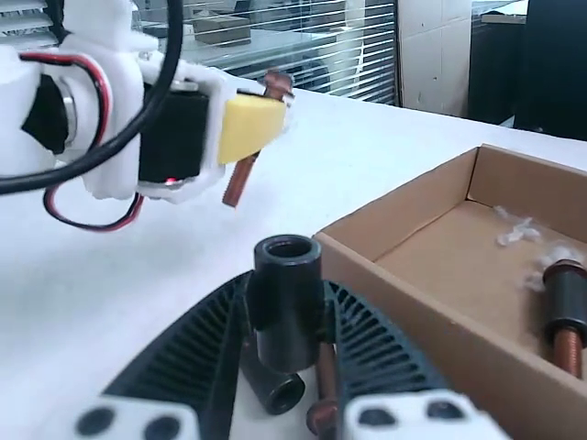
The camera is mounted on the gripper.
Distance of the point at column 342, row 280 from the lens (mm)? Roughly is fine. Leave out the unit. Answer: 187
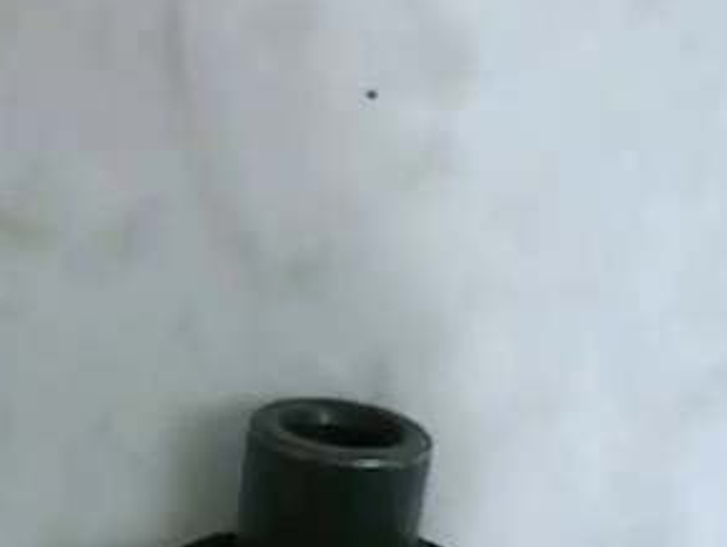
Distance of the black sleeve seen at column 337, row 480 from the lens (mm)? Roughly is fine. Leave out the unit. Answer: 100
